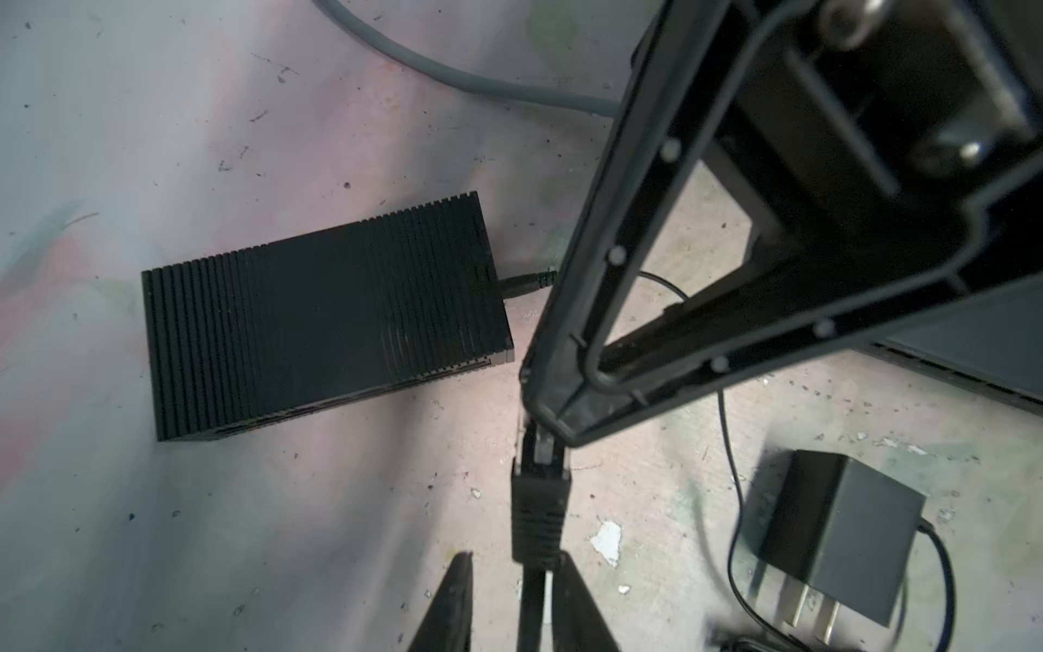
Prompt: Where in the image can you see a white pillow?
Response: no white pillow in view

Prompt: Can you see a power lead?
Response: yes

